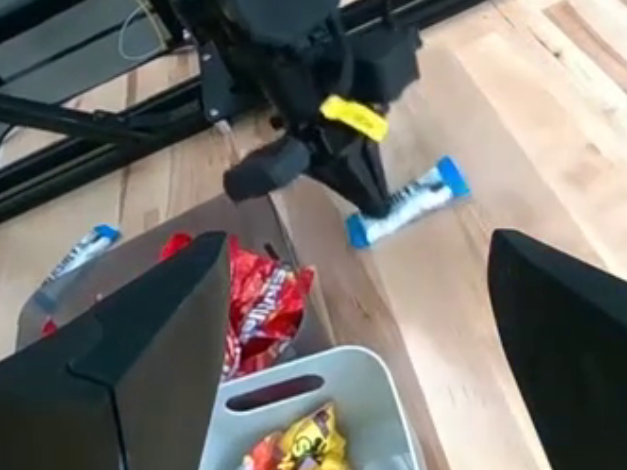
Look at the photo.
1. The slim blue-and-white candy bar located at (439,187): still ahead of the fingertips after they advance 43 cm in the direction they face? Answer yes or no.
No
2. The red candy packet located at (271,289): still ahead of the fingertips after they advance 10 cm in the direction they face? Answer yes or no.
Yes
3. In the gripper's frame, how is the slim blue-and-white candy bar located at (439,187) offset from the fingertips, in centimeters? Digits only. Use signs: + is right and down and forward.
8.4, 12.9, 31.7
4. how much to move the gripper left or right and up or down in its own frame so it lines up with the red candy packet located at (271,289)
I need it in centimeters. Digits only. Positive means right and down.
-3.6, 16.5
